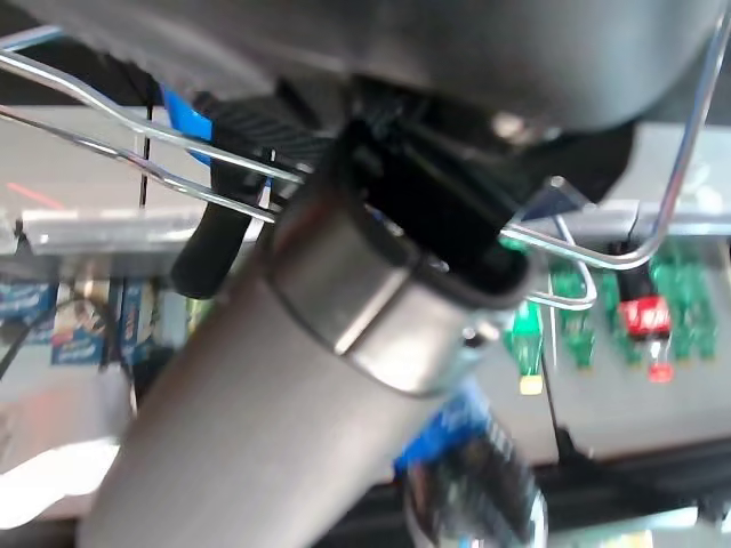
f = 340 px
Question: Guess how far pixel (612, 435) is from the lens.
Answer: About 661 millimeters

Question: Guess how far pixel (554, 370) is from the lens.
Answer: About 678 millimeters

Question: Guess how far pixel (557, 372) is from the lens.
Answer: About 677 millimeters

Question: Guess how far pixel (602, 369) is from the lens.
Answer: About 685 millimeters

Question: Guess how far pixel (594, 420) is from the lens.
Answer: About 664 millimeters

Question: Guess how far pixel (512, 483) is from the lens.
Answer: About 146 millimeters

